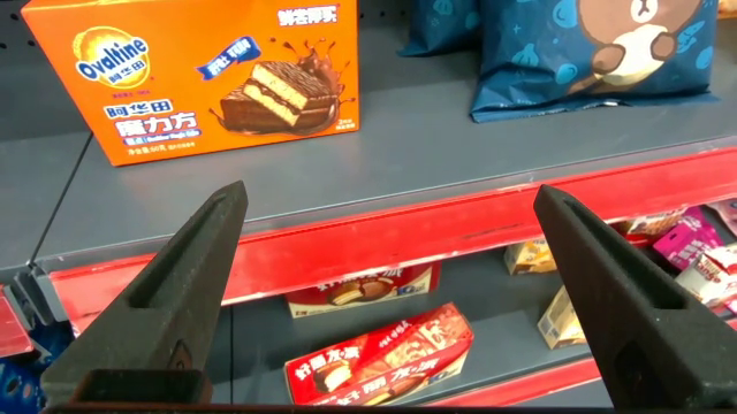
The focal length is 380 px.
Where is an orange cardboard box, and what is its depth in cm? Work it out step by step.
Position in the image: (196, 75)
Edge pixels: (62, 83), (359, 83)
Span in the image = 359 - 62 = 297 px
Actual span: about 18.3 cm
Depth = focal length * actual span / span in the image = 380 * 18.3 / 297 = 23.4 cm
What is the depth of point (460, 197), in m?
0.246
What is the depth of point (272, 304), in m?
0.660
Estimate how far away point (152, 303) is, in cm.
7.8
